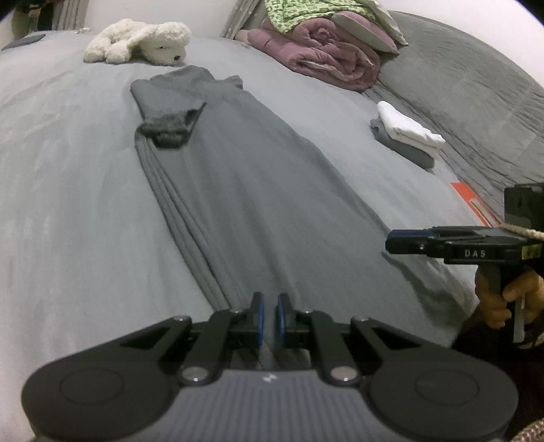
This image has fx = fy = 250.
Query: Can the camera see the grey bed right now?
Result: yes
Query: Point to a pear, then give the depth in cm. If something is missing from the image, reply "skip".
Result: skip
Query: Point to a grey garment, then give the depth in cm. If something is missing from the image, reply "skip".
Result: (252,190), 23.6 cm
